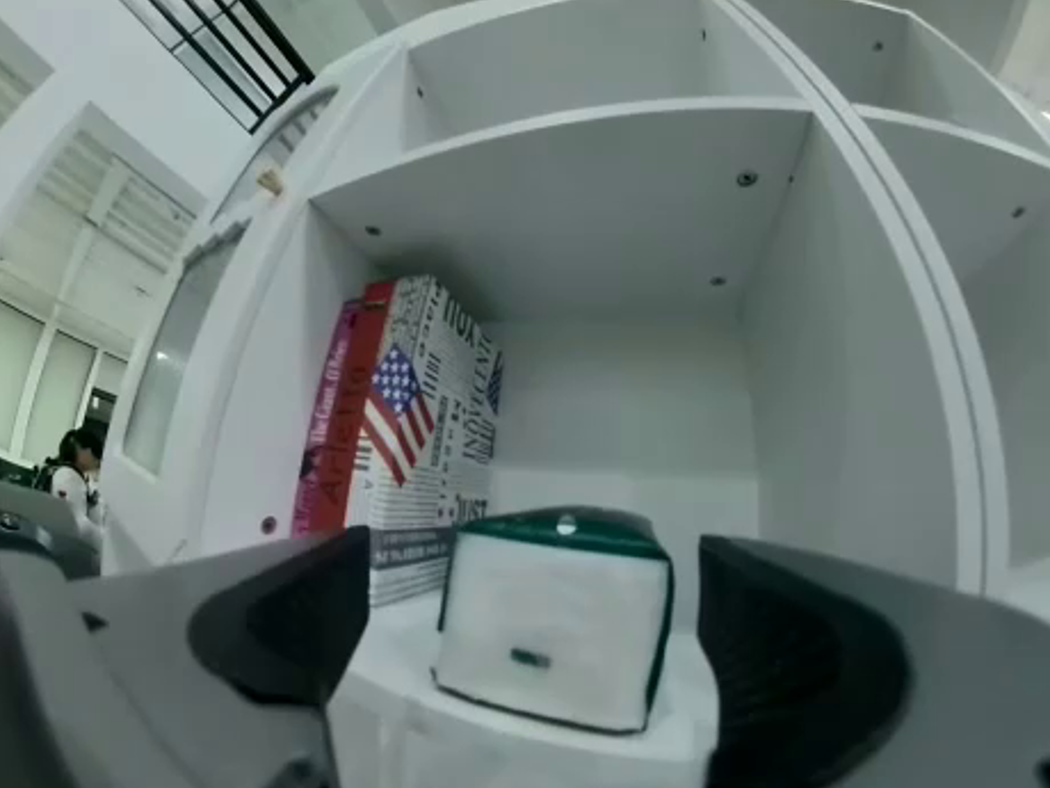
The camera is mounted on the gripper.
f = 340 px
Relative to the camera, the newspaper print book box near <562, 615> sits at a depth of 112 mm.
